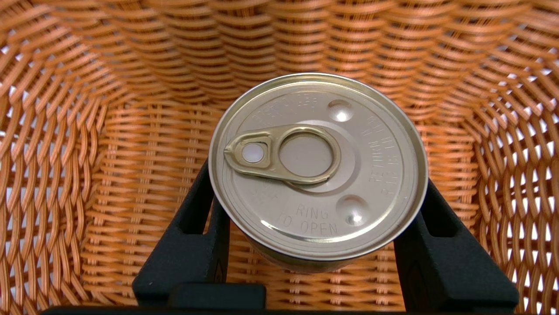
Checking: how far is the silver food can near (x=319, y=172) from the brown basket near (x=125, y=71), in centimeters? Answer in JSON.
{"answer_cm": 13.4}
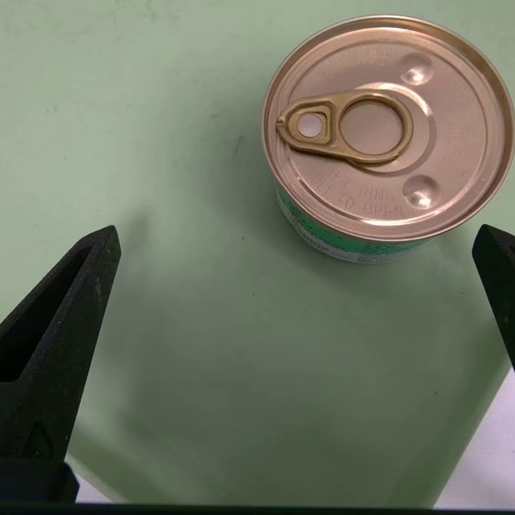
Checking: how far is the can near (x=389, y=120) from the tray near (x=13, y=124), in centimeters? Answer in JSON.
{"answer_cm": 13.5}
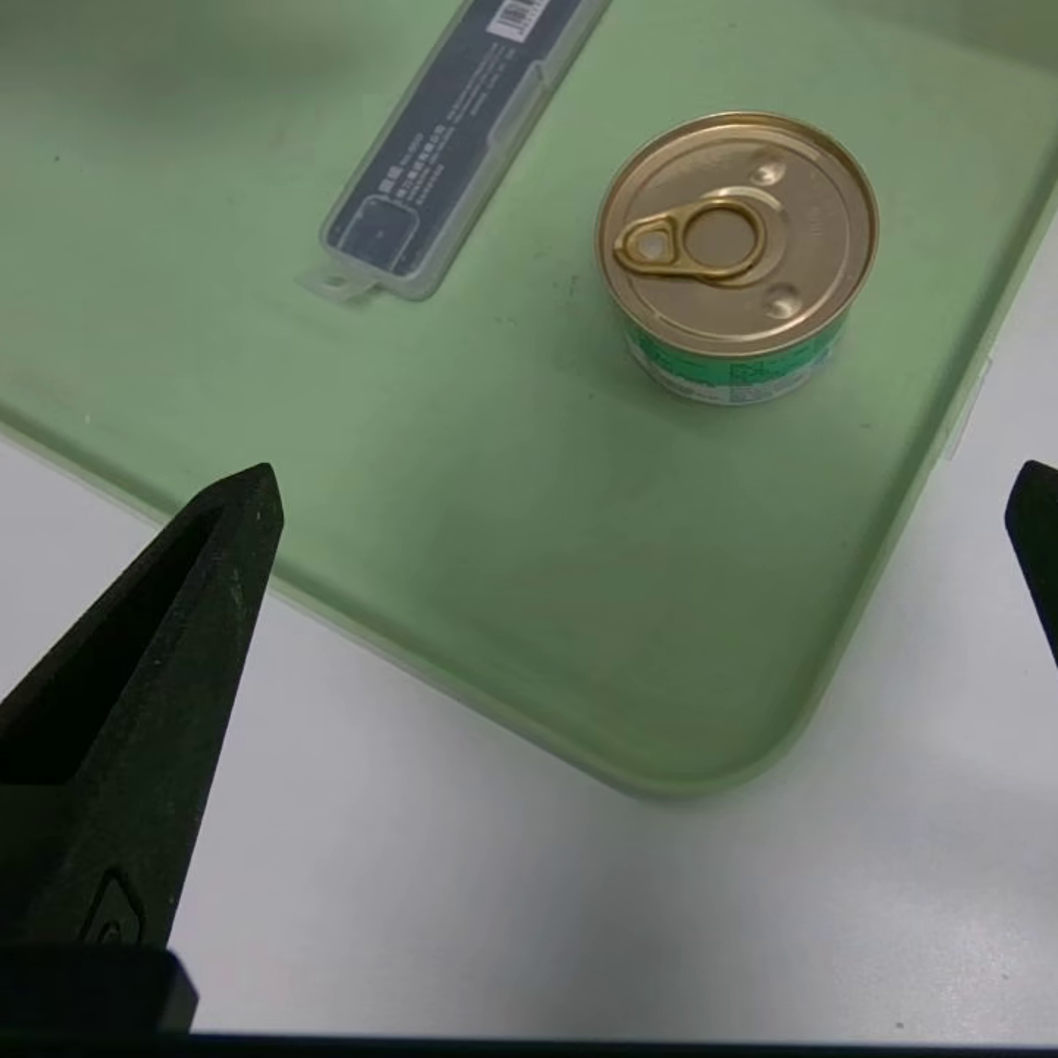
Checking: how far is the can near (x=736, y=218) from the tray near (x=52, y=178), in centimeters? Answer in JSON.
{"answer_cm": 22.9}
